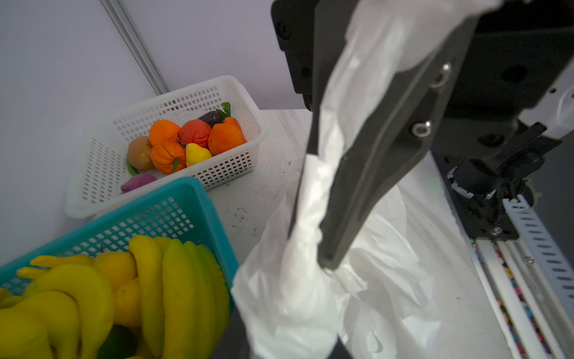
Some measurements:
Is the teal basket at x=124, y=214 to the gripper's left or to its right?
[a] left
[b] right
a
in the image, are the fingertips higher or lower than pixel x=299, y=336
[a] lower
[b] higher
b
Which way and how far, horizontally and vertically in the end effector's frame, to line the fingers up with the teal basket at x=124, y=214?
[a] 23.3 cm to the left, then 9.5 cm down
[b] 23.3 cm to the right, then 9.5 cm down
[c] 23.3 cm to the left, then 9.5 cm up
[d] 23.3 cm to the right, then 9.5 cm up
a
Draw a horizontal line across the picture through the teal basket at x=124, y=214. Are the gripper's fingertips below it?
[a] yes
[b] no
a
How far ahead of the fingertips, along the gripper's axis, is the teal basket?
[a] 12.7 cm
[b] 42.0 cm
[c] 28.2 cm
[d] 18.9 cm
d
